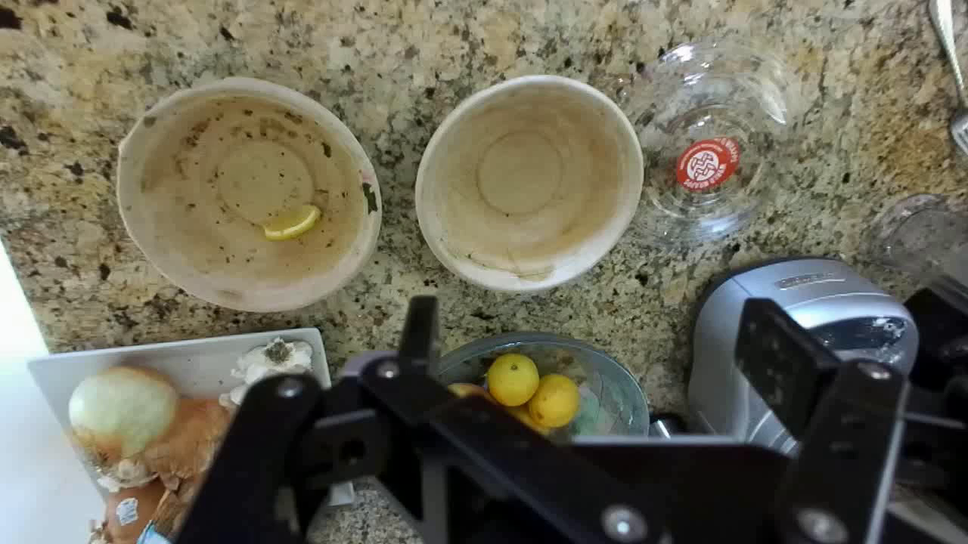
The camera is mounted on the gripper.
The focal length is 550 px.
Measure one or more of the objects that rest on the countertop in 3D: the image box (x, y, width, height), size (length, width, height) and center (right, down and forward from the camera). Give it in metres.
- beige ceramic bowl: [117, 78, 264, 233]; [0.198, 0.193, 0.059]; [-0.194, -0.068, 0.487] m
- beige ceramic bowl: [416, 76, 227, 216]; [0.200, 0.195, 0.056]; [0.039, -0.084, 0.522] m

